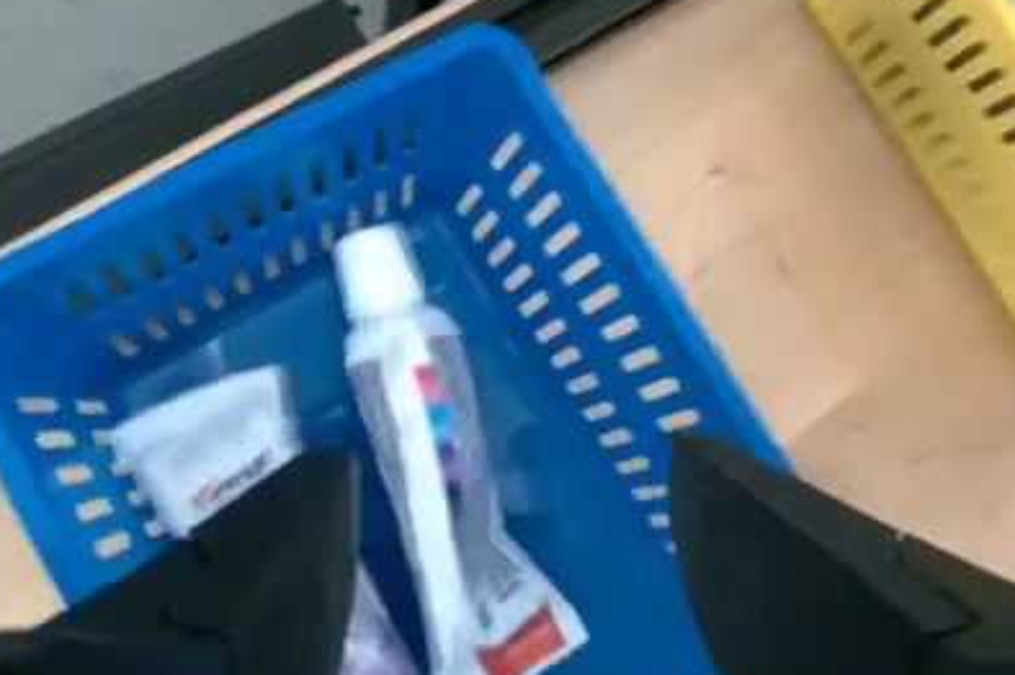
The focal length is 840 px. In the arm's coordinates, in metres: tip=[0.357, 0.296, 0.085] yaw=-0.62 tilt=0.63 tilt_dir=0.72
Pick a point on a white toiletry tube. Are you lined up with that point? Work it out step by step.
White toiletry tube: pixel (426, 459)
Going straight down, the gripper lands at: (436, 484)
Error right in the image ≈ -0.002 m
Error up in the image ≈ 0.005 m
Image right, in the arm's axes = (cos(yaw), sin(yaw)) = (cos(-0.62), sin(-0.62)) = (0.814, -0.581)
Image up, in the arm's axes = (-sin(yaw), cos(yaw)) = (0.581, 0.814)
Move = error right × image right + error up × image up = -0.002 × (0.814, -0.581) + 0.005 × (0.581, 0.814) = (0.001, 0.005) m
Goal = tip + move = (0.357, 0.296) + (0.001, 0.005) = (0.358, 0.301) m
Length of the move = √(0.001² + 0.005²) = 0.005 m
Lined up (within 0.02 m)? 0.005 < 0.02, so yes
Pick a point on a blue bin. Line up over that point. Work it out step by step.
Blue bin: pixel (117, 356)
Going straight down, the gripper lands at: (436, 484)
Error right in the image ≈ -0.065 m
Error up in the image ≈ 0.026 m
Image right, in the arm's axes = (cos(yaw), sin(yaw)) = (cos(-0.62), sin(-0.62)) = (0.814, -0.581)
Image up, in the arm's axes = (-sin(yaw), cos(yaw)) = (0.581, 0.814)
Move = error right × image right + error up × image up = -0.065 × (0.814, -0.581) + 0.026 × (0.581, 0.814) = (-0.038, 0.059) m
Goal = tip + move = (0.357, 0.296) + (-0.038, 0.059) = (0.319, 0.355) m
Length of the move = √((-0.038)² + 0.059²) = 0.070 m
Lined up to begin with (within 0.02 m)? 0.070 ≥ 0.02, so no
